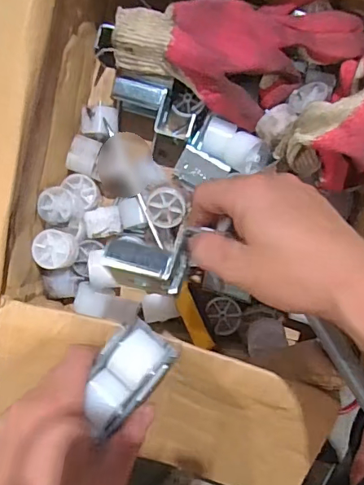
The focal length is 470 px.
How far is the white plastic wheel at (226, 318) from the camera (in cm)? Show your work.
Edge pixels: (223, 295), (223, 336)
True size ~ 3.7 cm
Size in pixels = 336 - 295 = 41 px
Distance = focal length * true size / size in pixels = 470 * 3.7 / 41 = 42.4 cm
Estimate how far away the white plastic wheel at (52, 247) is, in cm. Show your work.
Edge pixels: (30, 249), (79, 249)
True size ~ 4.3 cm
Size in pixels = 79 - 30 = 49 px
Distance = focal length * true size / size in pixels = 470 * 4.3 / 49 = 41.2 cm
